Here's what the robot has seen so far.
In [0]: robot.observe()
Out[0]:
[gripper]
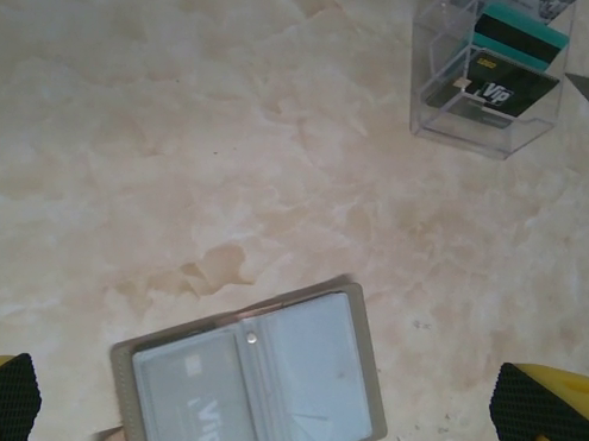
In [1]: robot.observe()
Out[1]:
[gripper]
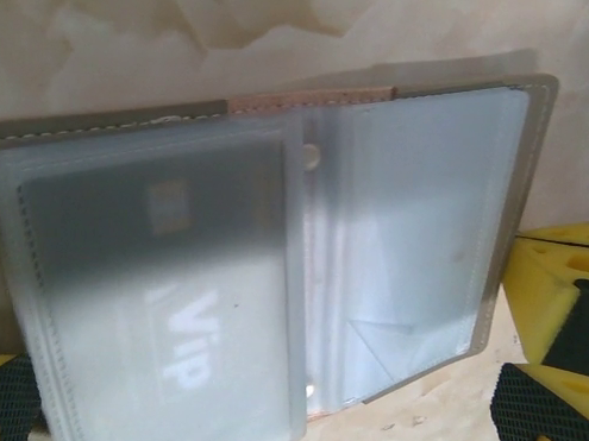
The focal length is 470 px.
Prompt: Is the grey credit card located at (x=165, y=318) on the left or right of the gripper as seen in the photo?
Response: Left.

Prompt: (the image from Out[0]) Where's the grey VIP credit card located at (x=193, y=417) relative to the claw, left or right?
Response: Left.

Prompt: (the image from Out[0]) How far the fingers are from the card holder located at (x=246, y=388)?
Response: 18.2cm.

